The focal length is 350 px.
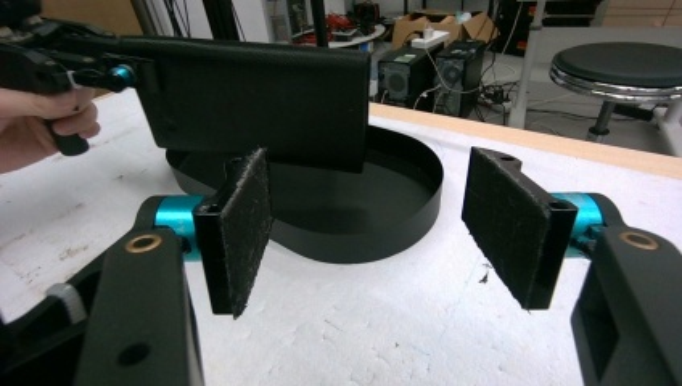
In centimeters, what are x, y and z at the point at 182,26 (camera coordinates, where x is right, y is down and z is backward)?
(-56.8, -59.6, -124.7)

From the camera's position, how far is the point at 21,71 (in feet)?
0.81

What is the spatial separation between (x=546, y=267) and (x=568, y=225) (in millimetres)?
11

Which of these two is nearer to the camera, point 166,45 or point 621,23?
point 166,45

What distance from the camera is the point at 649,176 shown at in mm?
301

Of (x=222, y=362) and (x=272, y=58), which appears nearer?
(x=222, y=362)

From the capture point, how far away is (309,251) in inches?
10.02

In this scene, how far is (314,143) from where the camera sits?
0.28 metres

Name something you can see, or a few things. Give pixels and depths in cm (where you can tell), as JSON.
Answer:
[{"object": "wallet", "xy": [256, 97], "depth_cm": 26.4}, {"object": "tray", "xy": [402, 221]}]

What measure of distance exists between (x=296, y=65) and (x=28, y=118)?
24.3 cm

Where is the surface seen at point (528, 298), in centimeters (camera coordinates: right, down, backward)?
(4.4, 2.5, -8.1)

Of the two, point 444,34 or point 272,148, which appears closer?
point 272,148

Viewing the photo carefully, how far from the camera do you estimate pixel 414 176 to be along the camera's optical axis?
0.33 metres

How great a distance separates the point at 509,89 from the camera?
6.211 ft

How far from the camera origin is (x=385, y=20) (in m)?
3.08

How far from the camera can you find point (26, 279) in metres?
0.27

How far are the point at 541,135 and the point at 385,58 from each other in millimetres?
1335
